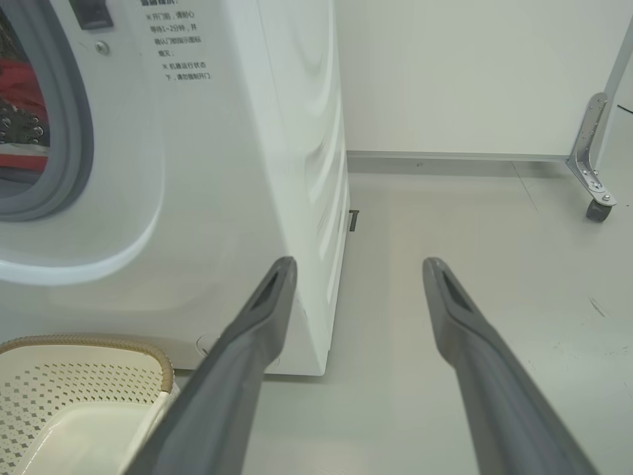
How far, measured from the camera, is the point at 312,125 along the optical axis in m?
0.357

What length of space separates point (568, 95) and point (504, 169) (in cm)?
24.1

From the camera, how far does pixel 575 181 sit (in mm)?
767

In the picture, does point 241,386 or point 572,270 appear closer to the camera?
point 241,386

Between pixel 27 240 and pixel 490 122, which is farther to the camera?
pixel 490 122

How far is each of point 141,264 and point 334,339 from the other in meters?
0.305

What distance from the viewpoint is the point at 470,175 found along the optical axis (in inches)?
32.73

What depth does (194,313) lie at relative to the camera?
0.368m

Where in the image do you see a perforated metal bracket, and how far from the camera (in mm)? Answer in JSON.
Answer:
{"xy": [586, 148], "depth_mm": 691}

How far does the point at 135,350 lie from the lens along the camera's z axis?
1.267ft

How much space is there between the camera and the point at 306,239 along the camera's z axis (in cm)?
33.6

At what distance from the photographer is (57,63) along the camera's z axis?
0.711ft

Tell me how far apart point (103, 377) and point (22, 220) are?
22.5 centimetres

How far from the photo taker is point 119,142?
253 mm

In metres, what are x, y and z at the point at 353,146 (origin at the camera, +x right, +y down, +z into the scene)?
(0.090, -0.229, 0.811)

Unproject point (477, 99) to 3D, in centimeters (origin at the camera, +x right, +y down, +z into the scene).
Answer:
(35.0, -30.2, 67.8)

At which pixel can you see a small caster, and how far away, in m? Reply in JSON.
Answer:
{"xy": [597, 211], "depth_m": 0.638}

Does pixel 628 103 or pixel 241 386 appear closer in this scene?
pixel 241 386

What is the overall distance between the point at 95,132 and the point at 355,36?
1.855 ft

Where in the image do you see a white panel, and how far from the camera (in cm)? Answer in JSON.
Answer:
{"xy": [471, 72], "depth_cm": 64.1}

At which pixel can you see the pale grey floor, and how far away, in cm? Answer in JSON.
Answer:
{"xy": [519, 316], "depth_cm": 50.8}
